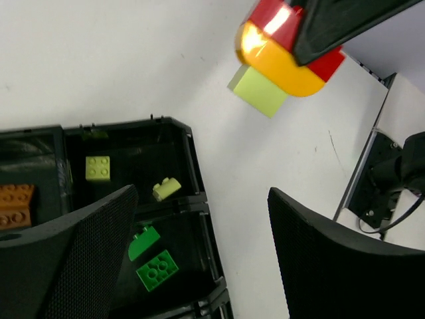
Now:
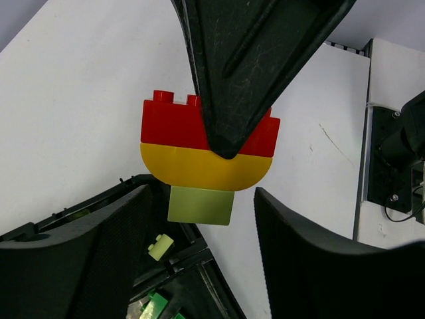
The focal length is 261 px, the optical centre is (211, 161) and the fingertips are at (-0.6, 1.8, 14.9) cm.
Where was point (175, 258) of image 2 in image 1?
[181, 201]
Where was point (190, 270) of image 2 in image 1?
[185, 216]
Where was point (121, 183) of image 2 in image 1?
[150, 120]
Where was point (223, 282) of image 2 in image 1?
[212, 235]
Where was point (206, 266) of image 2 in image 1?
[202, 217]
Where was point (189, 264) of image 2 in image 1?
[191, 209]
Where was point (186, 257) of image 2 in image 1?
[190, 203]
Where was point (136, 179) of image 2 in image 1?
[166, 120]
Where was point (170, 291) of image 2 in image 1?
[164, 229]
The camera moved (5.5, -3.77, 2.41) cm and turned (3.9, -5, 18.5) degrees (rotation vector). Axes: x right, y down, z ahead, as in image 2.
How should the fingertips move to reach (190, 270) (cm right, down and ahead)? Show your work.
Match in image 1: (185, 216)
Lens distortion: small
Corrected for the turn = (185, 216) rotated by (-3.9, 5, -18.5) degrees = (229, 236)
Shift in x = 229 - 190 = 39 px
Pixels from centre = 229 - 211 = 18 px
Depth = (focal length * move right - pixels from centre * move ahead) / shift = (261 * 5.5 - 18 * 2.41) / 39 = (1435.5 - 43.38) / 39 = 1392.12 / 39 = 35.7 cm
Right of the camera = (x - centre x) * depth / focal length = (190 - 211) * 35.7 / 261 = -2.9 cm
Down from the camera = (y - centre y) * depth / focal length = (270 - 161) * 35.7 / 261 = 14.9 cm
Offset = (right, down, depth) - fingertips = (-2.9, 14.9, 35.7) - (-0.6, 1.8, 14.9) = (-2.3, 13.1, 20.8) cm
Is that point where the fingertips would close? no
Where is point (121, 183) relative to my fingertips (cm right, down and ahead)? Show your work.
Match in image 1: (150, 120)
Lens distortion: small
Corrected for the turn = (150, 120) rotated by (-3.9, 5, -18.5) degrees = (167, 156)
Shift in x = 167 - 121 = 46 px
Pixels from centre = 167 - 211 = -44 px
Depth = (focal length * move right - pixels from centre * move ahead) / shift = (261 * 5.5 - (-44) * 2.41) / 46 = (1435.5 - (-106.04)) / 46 = 1541.54 / 46 = 33.5 cm
Right of the camera ~ -11.7 cm
Down from the camera ~ 2.9 cm
Offset = (right, down, depth) - fingertips = (-11.7, 2.9, 33.5) - (-0.6, 1.8, 14.9) = (-11.1, 1.1, 18.6) cm
Is that point where the fingertips would close? no
